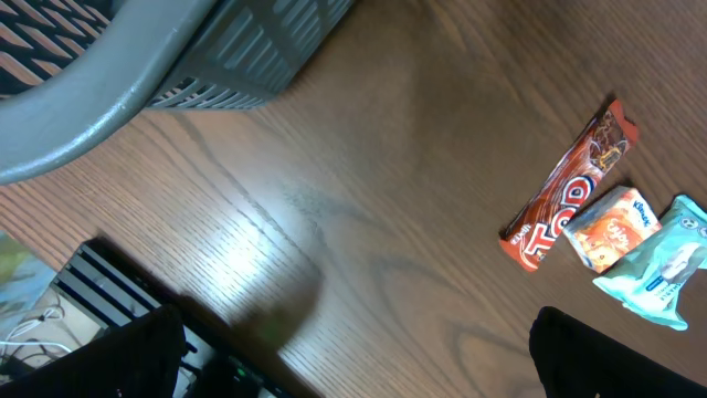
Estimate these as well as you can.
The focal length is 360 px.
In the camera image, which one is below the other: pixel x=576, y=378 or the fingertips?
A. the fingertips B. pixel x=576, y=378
B

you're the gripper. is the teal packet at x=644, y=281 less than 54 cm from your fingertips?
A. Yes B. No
A

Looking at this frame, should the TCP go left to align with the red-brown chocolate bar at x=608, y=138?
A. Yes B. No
B

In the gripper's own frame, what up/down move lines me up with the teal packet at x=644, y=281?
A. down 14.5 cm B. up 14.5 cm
A

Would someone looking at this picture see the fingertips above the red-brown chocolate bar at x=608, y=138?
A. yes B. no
B

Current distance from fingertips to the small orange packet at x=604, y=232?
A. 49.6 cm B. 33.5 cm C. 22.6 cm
B

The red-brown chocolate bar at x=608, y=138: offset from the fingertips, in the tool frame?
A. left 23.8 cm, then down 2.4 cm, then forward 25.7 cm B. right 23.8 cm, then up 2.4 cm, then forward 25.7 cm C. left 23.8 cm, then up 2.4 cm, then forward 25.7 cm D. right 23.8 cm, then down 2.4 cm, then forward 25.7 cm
D

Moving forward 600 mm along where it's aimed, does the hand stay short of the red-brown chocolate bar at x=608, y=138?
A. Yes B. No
B

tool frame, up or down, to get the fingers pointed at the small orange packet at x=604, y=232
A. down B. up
A

